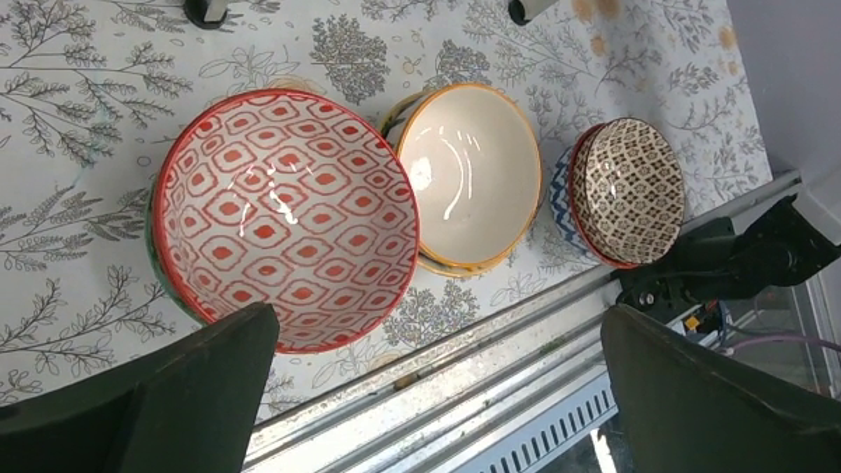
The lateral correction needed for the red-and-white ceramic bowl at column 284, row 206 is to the left.
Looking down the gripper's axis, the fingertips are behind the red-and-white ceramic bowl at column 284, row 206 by 5 inches.
